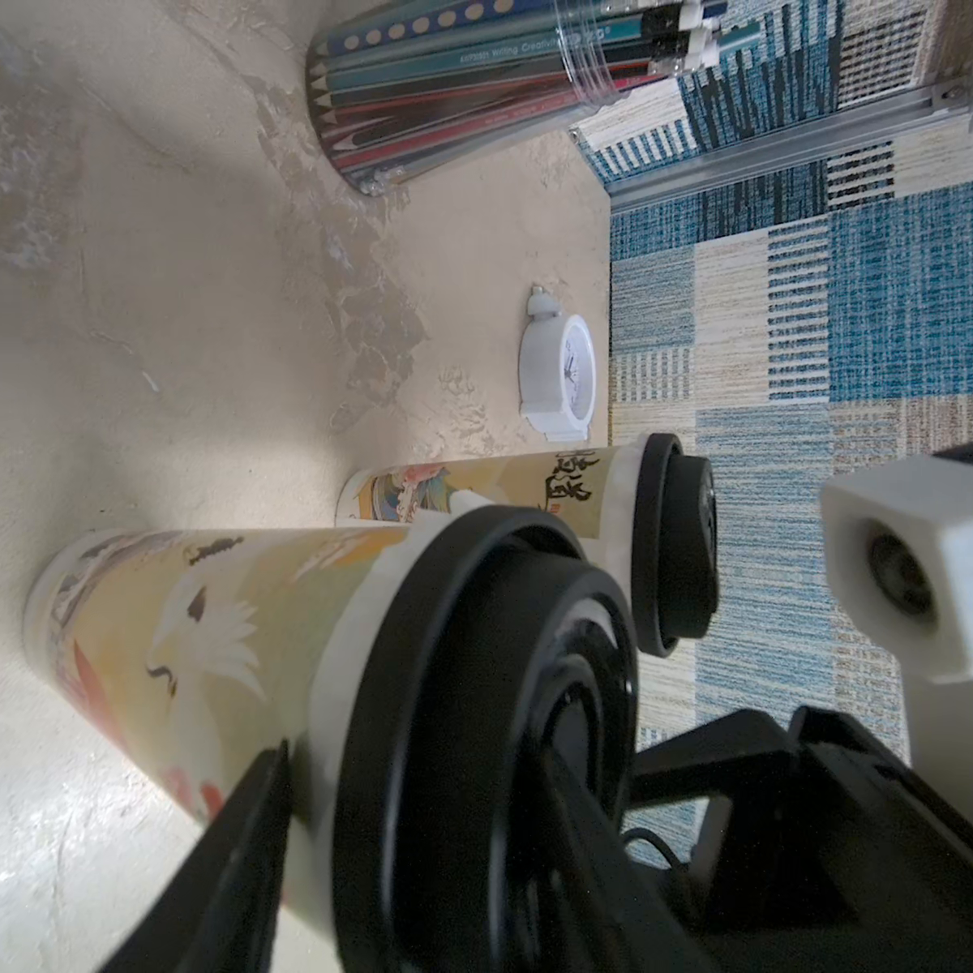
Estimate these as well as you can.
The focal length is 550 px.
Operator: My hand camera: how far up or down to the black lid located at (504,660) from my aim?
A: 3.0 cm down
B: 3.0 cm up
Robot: B
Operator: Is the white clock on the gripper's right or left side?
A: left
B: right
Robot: B
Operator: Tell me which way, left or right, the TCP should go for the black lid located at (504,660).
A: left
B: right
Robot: B
